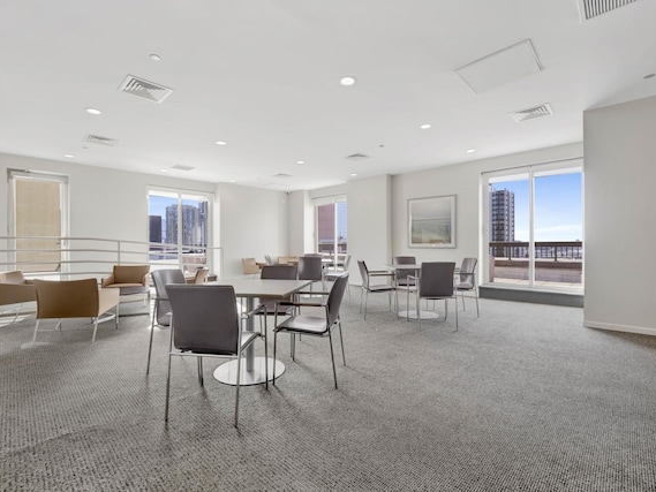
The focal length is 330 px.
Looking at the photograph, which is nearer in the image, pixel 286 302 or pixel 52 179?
pixel 286 302

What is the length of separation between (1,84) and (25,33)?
128 cm

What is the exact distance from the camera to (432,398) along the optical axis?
7.79 ft

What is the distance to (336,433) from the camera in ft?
6.35

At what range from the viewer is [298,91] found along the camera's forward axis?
11.9 feet

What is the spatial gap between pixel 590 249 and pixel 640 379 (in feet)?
6.84

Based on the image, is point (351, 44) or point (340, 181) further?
point (340, 181)

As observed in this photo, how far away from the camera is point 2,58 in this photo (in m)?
2.96

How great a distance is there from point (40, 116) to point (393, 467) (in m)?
5.54

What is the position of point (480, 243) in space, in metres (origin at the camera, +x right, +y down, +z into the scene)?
(3.12, -0.05, 6.85)

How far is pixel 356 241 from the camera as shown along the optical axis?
8.86m

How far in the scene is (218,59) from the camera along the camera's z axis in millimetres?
2987

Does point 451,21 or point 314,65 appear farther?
point 314,65

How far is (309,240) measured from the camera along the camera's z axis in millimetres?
10378

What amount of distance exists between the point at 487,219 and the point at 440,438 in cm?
593

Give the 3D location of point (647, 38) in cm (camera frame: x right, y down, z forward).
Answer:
(261, -170, 272)

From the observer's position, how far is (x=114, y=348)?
3.55 m

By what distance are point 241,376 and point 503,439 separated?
1890mm

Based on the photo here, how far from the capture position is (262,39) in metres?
2.70

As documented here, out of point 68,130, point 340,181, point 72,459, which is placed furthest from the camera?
point 340,181

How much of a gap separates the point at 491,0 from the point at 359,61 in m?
1.13

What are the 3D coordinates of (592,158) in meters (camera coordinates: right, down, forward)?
(3.37, -1.12, 4.26)

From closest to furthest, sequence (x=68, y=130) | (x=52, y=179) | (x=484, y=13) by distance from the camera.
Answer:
1. (x=484, y=13)
2. (x=68, y=130)
3. (x=52, y=179)
